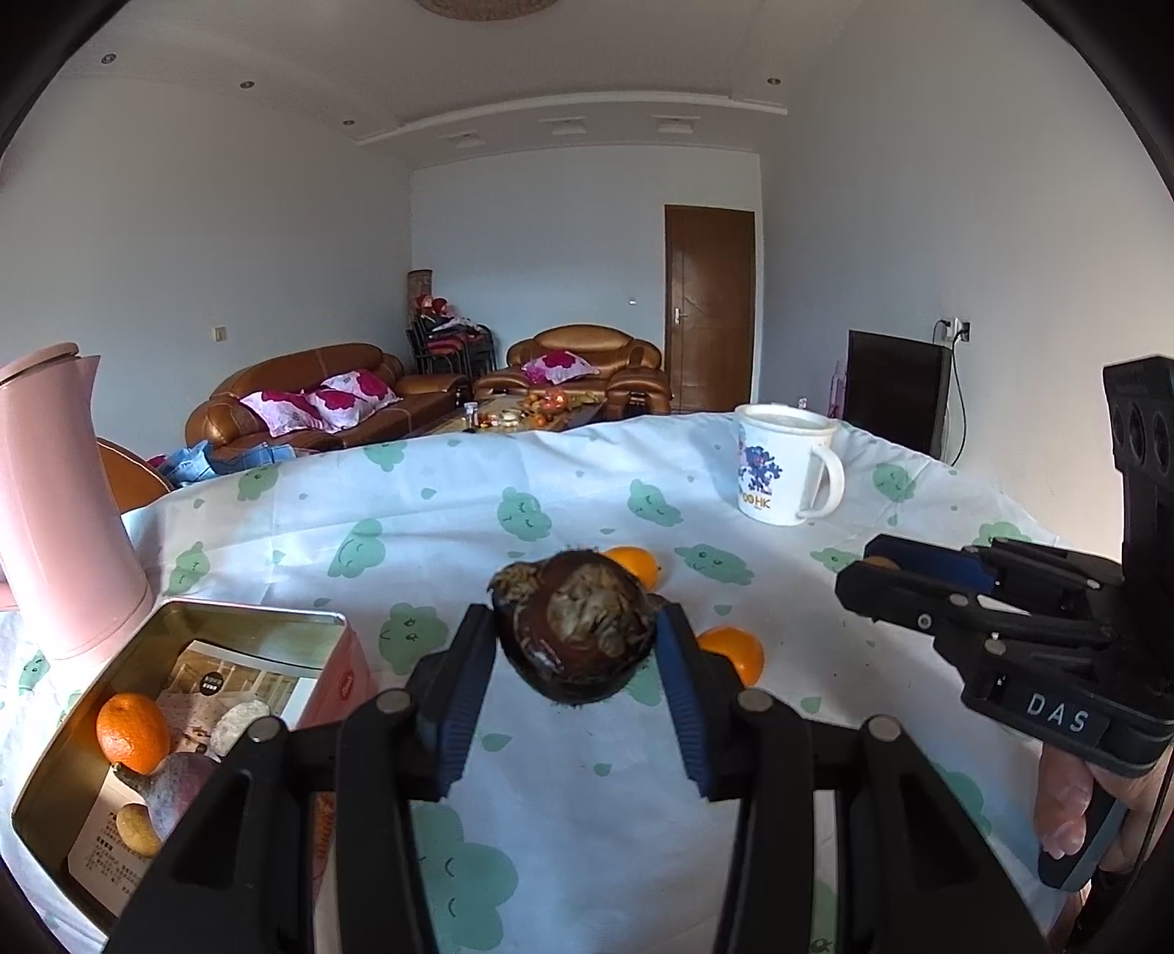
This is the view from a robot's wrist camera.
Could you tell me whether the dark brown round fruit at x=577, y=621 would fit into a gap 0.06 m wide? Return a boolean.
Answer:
True
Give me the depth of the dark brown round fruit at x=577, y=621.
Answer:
106 mm.
